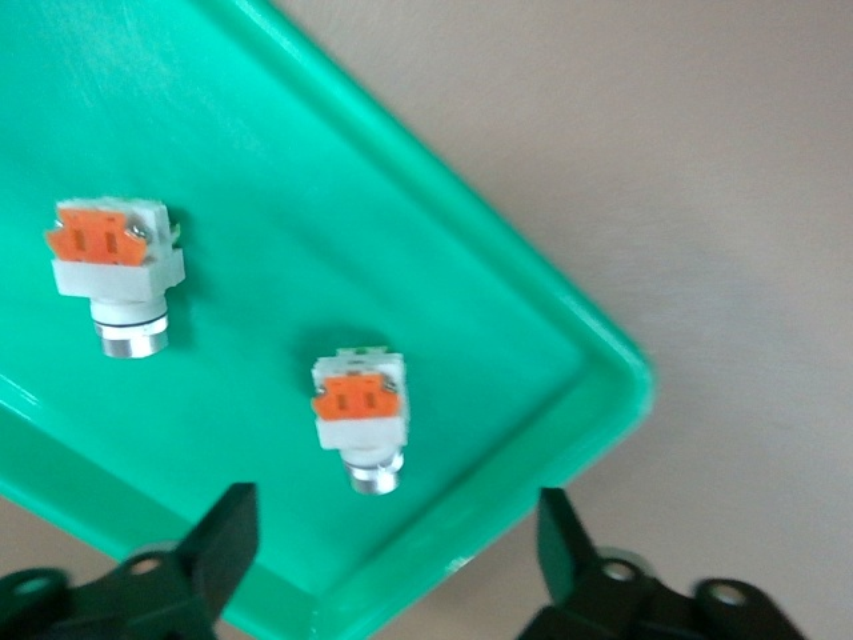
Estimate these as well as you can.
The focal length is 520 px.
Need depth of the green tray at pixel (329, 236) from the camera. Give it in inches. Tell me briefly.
Depth: 8.6 in.
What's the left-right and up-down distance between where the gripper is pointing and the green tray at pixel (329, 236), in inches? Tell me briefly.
Move 1.3 in left and 3.7 in up to align with the green tray at pixel (329, 236).
